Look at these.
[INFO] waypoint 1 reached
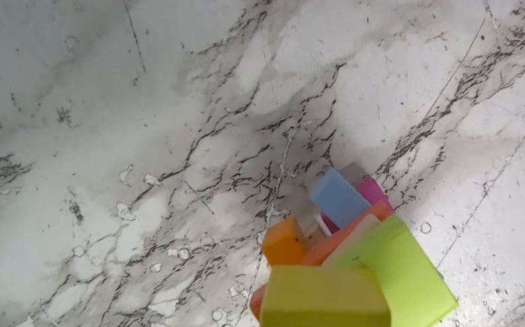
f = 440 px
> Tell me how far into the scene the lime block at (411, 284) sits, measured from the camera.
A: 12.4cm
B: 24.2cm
A
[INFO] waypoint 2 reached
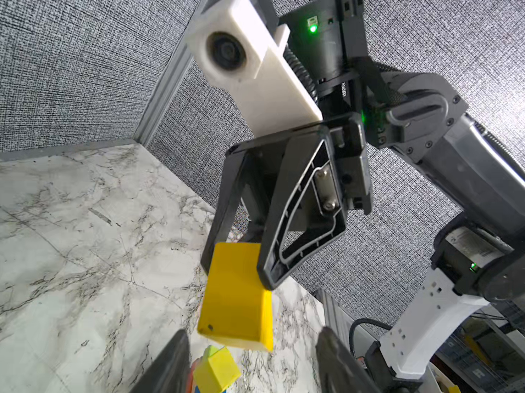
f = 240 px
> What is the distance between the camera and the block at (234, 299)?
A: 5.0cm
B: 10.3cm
B
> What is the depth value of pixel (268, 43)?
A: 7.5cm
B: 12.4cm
B
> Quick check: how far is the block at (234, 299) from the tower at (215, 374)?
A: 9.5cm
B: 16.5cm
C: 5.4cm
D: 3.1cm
B
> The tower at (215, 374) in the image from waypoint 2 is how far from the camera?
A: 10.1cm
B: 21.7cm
B
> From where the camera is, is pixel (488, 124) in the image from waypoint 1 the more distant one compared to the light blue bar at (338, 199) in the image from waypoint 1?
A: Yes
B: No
A
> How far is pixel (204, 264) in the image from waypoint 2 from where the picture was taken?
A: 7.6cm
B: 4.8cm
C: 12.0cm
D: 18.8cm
C
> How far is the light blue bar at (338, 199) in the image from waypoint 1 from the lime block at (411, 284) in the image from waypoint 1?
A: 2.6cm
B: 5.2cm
B
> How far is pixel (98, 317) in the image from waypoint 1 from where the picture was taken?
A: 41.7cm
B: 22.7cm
B
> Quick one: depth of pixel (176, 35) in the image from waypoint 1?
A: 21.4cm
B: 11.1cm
A
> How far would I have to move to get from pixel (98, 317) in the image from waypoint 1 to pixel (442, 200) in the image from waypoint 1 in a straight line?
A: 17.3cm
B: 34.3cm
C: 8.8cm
A
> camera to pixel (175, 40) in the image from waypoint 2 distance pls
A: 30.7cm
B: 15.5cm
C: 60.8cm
C
